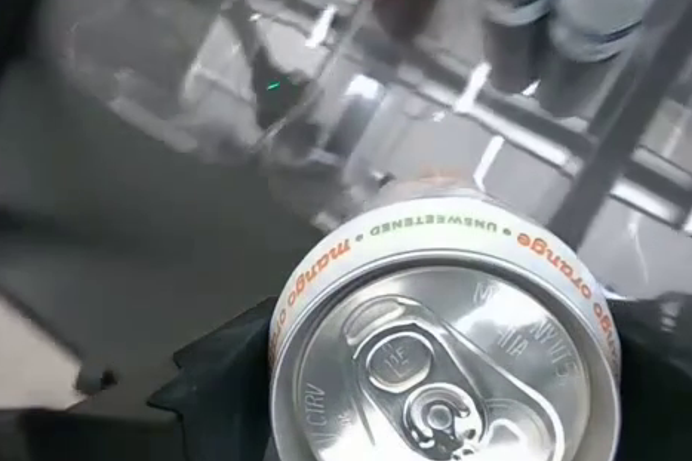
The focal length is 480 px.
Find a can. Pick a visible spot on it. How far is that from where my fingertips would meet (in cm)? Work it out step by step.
Where the fingertips would meet: pixel (435, 313), depth ~ 10.9 cm
Can: pixel (448, 349), depth ~ 8.3 cm
Ahead = object depth - fingertip depth = 8.3 - 10.9 = -2.6 cm
Right of the fingertips ~ 0.0 cm
Down from the fingertips ~ 0.2 cm
Distance = sqrt(ahead**2 + right**2 + down**2) = sqrt((-2.6)**2 + 0.0**2 + 0.2**2) = 2.6 cm
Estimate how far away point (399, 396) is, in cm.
8.5
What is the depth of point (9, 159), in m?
0.473
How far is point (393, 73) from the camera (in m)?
0.384
